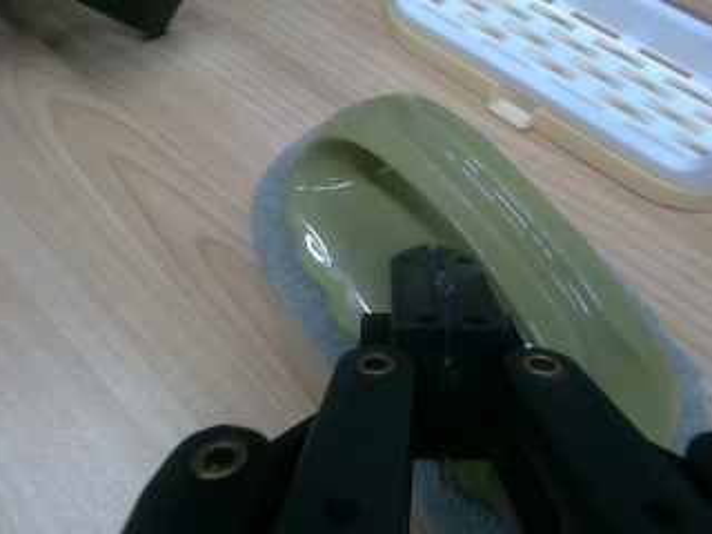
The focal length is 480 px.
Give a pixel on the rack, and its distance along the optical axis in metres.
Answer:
(624, 85), 0.176 metres

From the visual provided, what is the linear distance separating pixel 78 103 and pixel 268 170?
0.259 feet

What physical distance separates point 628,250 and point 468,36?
0.325 feet

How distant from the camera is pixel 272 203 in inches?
6.29

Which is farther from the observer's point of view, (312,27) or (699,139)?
(312,27)

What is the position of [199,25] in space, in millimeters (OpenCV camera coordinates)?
(-66, -102, 207)

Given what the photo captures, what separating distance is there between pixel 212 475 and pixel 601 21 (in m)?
0.220

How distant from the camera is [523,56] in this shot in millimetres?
183

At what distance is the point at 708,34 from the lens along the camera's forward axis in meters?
0.172

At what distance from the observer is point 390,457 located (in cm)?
5.6

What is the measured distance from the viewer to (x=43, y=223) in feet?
0.518

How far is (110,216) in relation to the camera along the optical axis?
15.9 cm

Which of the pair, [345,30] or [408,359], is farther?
[345,30]

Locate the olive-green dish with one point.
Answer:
(434,210)

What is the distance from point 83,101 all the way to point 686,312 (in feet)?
0.728

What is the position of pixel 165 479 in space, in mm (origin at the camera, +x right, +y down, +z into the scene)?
(-22, 25, 57)

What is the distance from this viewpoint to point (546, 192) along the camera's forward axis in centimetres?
16.6

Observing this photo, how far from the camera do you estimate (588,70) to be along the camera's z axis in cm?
18.0

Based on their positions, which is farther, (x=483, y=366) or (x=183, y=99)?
(x=183, y=99)
